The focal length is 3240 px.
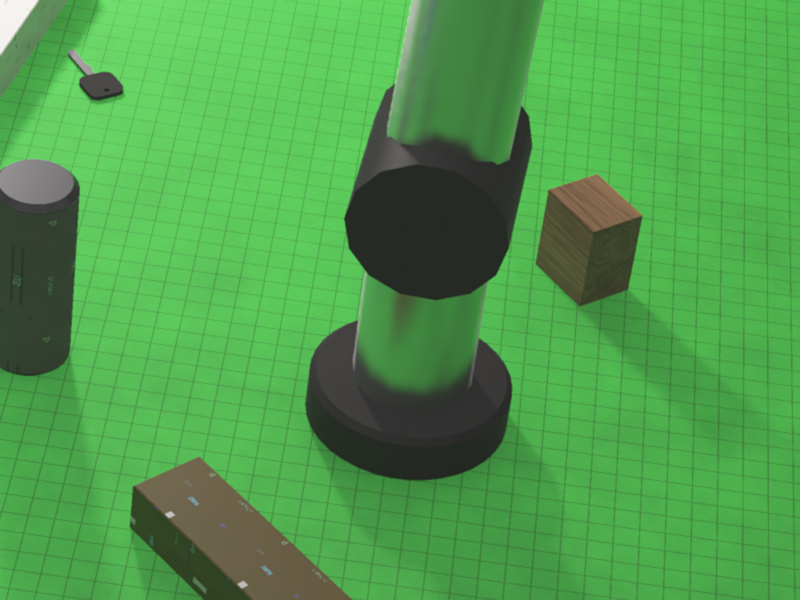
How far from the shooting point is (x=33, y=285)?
196.0 centimetres

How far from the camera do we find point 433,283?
188.6cm

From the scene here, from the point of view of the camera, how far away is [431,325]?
192.6 centimetres

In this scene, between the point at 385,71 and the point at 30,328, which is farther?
the point at 385,71

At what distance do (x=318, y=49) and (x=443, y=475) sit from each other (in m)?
0.46

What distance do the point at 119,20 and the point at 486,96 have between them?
56.6 cm

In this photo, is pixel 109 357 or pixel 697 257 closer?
pixel 109 357

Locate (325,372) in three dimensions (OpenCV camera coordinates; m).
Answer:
(-0.046, 0.044, 1.990)

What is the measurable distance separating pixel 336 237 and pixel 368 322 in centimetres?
21.3

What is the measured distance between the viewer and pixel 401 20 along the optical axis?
7.760ft

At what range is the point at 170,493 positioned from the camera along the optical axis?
1890 mm

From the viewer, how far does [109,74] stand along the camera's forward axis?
2.27 meters

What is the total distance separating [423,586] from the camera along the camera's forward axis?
1.90 metres

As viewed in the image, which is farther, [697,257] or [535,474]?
[697,257]

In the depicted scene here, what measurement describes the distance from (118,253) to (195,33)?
0.27 m

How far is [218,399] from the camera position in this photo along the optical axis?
6.603 feet

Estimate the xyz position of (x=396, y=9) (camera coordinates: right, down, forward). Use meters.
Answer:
(-0.003, -0.213, 2.376)
